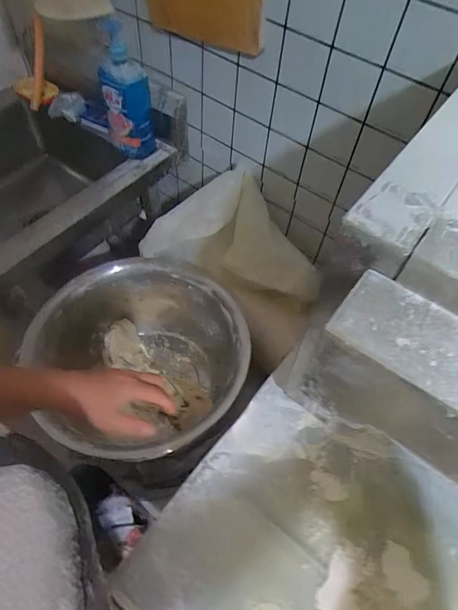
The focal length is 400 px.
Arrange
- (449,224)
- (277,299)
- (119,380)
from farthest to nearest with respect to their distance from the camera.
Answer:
(277,299)
(119,380)
(449,224)

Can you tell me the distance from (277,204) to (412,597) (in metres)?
0.85

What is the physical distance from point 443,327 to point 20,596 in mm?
330

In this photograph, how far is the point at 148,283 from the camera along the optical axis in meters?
1.04

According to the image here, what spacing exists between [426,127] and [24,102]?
1.31m

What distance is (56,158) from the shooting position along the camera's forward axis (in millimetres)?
1425

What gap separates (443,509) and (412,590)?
0.397ft

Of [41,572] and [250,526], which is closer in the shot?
[41,572]

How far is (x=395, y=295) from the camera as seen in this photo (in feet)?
1.08

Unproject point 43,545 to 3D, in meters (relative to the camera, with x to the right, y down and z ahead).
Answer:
(-0.117, 0.151, 0.250)

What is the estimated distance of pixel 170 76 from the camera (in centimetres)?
104.7

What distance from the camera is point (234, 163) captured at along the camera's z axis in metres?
1.08

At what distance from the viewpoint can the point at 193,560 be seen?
0.55 m

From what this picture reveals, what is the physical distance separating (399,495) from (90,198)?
91.7 centimetres

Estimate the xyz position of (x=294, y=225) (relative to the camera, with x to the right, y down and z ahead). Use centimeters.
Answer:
(17.4, -21.2, 106.0)

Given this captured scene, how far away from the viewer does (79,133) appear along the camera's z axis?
4.197 ft

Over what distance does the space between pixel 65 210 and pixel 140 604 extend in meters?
0.84

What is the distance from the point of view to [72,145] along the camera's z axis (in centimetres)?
133.2

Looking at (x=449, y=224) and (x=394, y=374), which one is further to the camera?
(x=449, y=224)

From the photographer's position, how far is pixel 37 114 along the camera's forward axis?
4.254 ft

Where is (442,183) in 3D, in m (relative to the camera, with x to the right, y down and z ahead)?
(0.190, -0.108, 0.354)

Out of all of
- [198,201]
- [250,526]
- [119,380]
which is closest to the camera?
[119,380]

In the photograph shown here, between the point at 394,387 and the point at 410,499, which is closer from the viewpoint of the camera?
the point at 394,387
